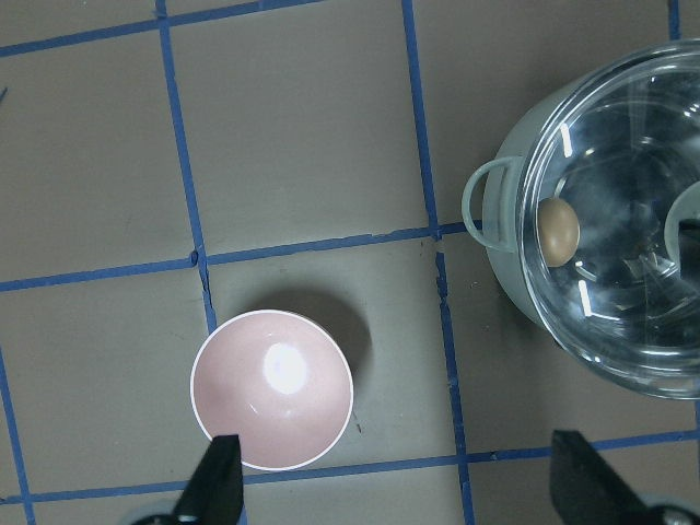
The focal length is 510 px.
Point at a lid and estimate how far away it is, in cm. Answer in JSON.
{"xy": [608, 197], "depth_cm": 45.7}
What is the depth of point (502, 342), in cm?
51.1
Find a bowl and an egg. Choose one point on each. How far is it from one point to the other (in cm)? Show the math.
Bowl: pixel (270, 380), depth ≈ 52.1 cm
Egg: pixel (558, 221), depth ≈ 42.0 cm
Offset in the image plane ≈ 29.7 cm
Depth offset = 52.1 − 42.0 = 10.1 cm
Distance = √(offset in the image plane² + depth offset²) = √(29.7² + 10.1²) = 31.4 cm
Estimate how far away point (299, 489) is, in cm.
54.1
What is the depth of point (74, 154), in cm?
52.0
